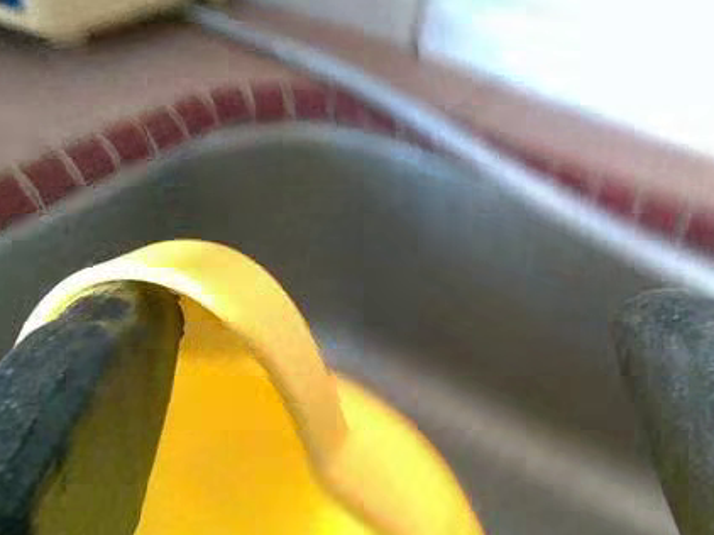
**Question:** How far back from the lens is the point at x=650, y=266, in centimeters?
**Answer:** 26.6

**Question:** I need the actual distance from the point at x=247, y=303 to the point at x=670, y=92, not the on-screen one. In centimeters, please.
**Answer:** 30.7

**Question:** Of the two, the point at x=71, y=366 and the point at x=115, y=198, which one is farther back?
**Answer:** point at x=115, y=198

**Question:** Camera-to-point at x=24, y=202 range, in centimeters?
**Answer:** 25.1

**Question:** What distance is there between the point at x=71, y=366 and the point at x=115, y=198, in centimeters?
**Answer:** 23.0

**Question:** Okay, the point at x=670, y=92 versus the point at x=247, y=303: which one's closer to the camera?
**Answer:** point at x=247, y=303

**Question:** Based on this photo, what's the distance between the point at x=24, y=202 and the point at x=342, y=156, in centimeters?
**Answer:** 14.1

